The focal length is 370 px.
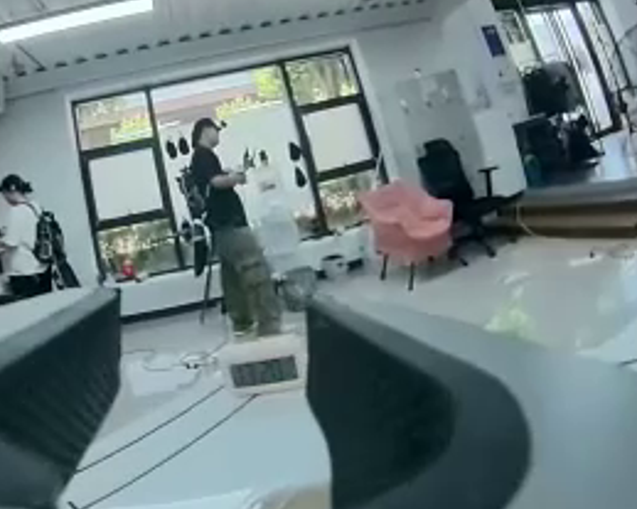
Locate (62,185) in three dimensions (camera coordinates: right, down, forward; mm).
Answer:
(-2796, -598, 3474)

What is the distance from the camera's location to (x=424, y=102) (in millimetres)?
3949

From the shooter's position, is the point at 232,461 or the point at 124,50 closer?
the point at 232,461

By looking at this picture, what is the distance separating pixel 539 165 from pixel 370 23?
269.5cm

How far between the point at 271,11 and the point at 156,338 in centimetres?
351.4

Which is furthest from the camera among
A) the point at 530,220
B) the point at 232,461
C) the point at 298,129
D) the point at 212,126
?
the point at 298,129

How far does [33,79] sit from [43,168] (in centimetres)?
105.5

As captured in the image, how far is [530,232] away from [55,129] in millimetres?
5016

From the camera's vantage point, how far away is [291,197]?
4.317m

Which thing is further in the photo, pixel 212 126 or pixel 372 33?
pixel 372 33

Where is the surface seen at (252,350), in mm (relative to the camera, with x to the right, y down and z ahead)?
(-108, 168, 666)

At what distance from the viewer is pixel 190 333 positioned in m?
3.362

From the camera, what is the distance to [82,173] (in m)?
3.594

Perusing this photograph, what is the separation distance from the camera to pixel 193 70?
11.905 ft

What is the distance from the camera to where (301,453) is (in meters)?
0.504

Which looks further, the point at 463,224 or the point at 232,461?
the point at 463,224

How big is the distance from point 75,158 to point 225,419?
3.978m

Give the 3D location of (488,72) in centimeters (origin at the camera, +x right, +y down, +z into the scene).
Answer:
(233.7, -217.2, 446.8)

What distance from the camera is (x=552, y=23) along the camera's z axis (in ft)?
14.265

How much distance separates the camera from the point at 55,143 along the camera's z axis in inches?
131.26

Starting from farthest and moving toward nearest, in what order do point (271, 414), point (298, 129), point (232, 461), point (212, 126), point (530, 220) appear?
point (298, 129) > point (530, 220) > point (212, 126) > point (271, 414) > point (232, 461)

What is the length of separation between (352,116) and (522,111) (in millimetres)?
2337

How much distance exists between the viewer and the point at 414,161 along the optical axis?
13.117ft
